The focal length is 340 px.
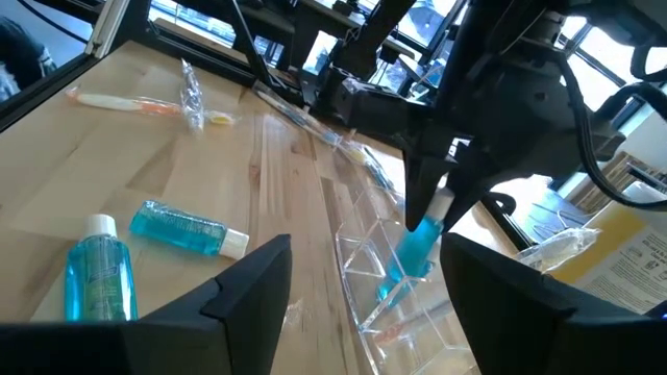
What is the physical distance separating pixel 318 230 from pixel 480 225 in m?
0.379

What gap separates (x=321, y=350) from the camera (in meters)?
0.269

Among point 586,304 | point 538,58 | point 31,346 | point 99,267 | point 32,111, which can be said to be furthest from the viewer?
point 32,111

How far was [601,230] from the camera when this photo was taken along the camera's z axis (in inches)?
15.37

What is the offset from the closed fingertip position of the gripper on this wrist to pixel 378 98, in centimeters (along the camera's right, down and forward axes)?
(1.2, -7.0, 8.9)

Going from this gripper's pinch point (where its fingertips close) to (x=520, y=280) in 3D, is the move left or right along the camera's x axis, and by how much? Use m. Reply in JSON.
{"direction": "right", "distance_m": 0.028}

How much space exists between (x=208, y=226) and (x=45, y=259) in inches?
4.19

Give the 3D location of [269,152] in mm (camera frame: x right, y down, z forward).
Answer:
(-99, -48, 470)

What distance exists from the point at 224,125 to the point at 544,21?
0.396 m

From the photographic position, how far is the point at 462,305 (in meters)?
0.092

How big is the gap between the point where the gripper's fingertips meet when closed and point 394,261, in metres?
0.205

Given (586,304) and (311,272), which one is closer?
(586,304)

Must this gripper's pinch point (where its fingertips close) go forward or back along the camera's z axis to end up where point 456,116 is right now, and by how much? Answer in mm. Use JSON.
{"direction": "forward", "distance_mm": 101}

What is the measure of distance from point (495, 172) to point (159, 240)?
0.859 feet

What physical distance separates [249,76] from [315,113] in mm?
136

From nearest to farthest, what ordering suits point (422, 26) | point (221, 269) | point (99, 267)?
1. point (99, 267)
2. point (221, 269)
3. point (422, 26)

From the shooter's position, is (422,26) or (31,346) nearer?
(31,346)

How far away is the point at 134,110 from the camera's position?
1.296ft

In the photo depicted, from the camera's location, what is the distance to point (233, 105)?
1.733 ft

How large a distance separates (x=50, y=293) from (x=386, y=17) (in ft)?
1.746

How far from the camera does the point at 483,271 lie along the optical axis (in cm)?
8.0

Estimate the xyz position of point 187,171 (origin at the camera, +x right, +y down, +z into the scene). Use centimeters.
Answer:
(-16.3, -1.6, 35.7)

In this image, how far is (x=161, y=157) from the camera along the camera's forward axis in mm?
355

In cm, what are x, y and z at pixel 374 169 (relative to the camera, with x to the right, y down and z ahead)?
(6.0, -3.1, 59.0)

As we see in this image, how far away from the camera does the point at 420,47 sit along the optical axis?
330.1cm

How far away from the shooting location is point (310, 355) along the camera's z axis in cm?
26.0

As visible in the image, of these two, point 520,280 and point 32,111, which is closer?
point 520,280
